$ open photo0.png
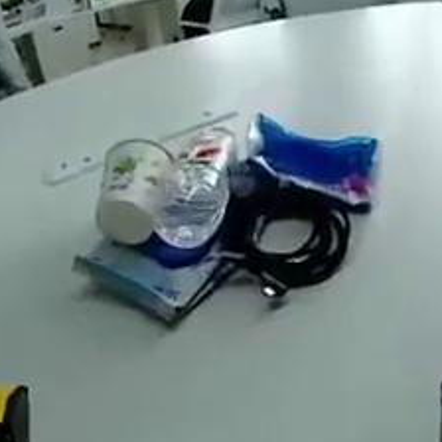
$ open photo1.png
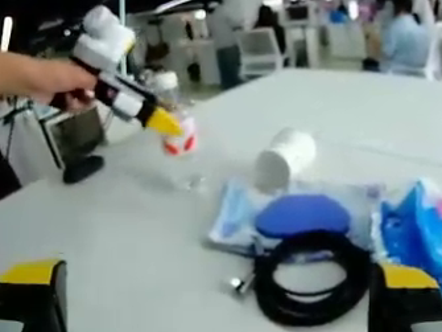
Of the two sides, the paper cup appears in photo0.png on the left.
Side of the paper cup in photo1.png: right.
